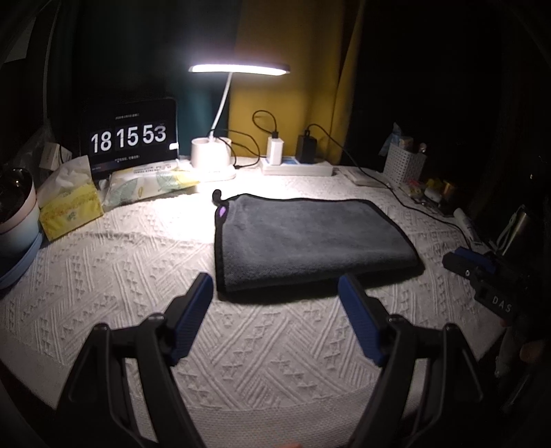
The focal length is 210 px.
Input: Measured from the camera, is point (158,300) farther than point (194,243)?
Output: No
Input: Give an estimate of the distance between point (194,243) and point (323,123). [centimetres] Round it.
Output: 44
Input: What's the range from the camera to point (383,331) in centimetres? Round it.
Output: 7
Input: Tell me the distance from the viewpoint to point (298,69). [centimetres] Round it.
Output: 40
Input: which one is more distant point (408,107) or point (312,258)
Output: point (408,107)
Input: Is point (323,123) less than 70 centimetres from the camera?
Output: Yes
